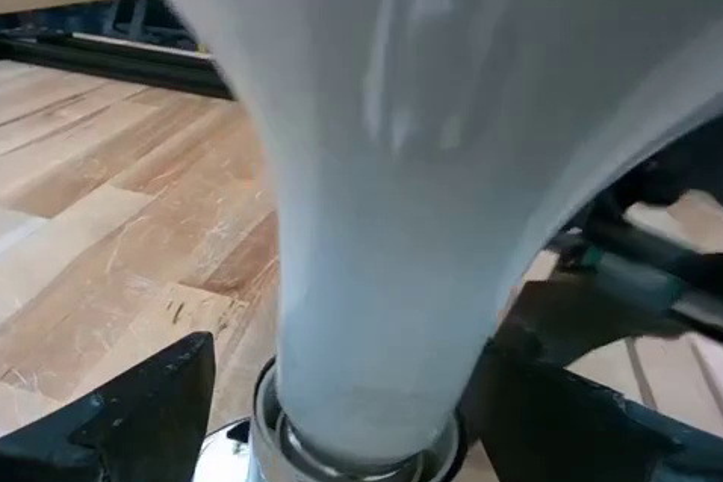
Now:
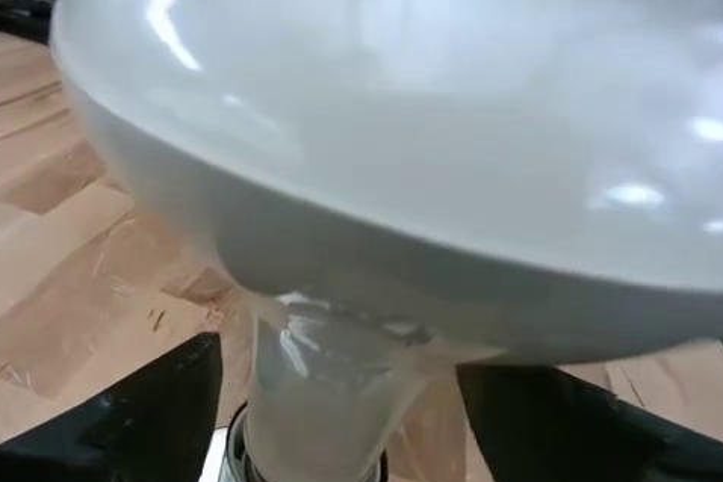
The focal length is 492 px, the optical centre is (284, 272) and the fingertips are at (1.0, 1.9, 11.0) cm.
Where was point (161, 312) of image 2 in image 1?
[180, 304]
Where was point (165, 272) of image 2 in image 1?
[184, 264]
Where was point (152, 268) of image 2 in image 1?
[169, 261]
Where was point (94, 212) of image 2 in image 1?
[105, 212]
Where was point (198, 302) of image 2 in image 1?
[220, 292]
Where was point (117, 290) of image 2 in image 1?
[132, 286]
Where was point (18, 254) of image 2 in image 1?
[26, 257]
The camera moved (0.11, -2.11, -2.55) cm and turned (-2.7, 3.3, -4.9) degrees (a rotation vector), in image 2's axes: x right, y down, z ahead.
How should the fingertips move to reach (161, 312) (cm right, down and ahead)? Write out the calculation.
Match in image 1: (180, 304)
Lens distortion: small
With the camera's turn undone = (180, 304) rotated by (2.7, -3.3, 4.9) degrees = (149, 271)
Disparity in y = 271 - 312 = -41 px
Pixels from centre = 271 - 272 = -1 px
Depth = (focal length × move down - pixels from centre × move ahead) / disparity = (492 × (-2.11) - (-1) × (-2.55)) / (-41) = (-1038.12 - 2.55) / (-41) = -1040.67 / (-41) = 25.4 cm
Right of the camera = (x - centre x) × depth / focal length = (161 - 284) × 25.4 / 492 = -6.3 cm
Down from the camera = (y - centre y) × depth / focal length = (312 - 272) × 25.4 / 492 = 2.1 cm
From the fingertips = (right, down, depth) - fingertips = (-6.3, 2.1, 25.4) - (1.0, 1.9, 11.0) = (-7.3, 0.2, 14.4) cm
Would the fingertips close on that exact spot? no
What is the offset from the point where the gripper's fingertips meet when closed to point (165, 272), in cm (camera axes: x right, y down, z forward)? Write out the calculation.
Match in image 1: (184, 264)
Lens distortion: small
With the camera's turn undone = (184, 264) rotated by (2.7, -3.3, 4.9) degrees = (156, 231)
Disparity in y = 231 - 272 = -41 px
Pixels from centre = 231 - 272 = -41 px
Depth = (focal length × move down - pixels from centre × move ahead) / disparity = (492 × (-2.11) - (-41) × (-2.55)) / (-41) = (-1038.12 - 104.55) / (-41) = -1142.67 / (-41) = 27.9 cm
Right of the camera = (x - centre x) × depth / focal length = (165 - 284) × 27.9 / 492 = -6.7 cm
Down from the camera = (y - centre y) × depth / focal length = (272 - 272) × 27.9 / 492 = 0.0 cm
From the fingertips = (right, down, depth) - fingertips = (-6.7, 0.0, 27.9) - (1.0, 1.9, 11.0) = (-7.7, -1.9, 16.9) cm
Would the fingertips close on that exact spot? no
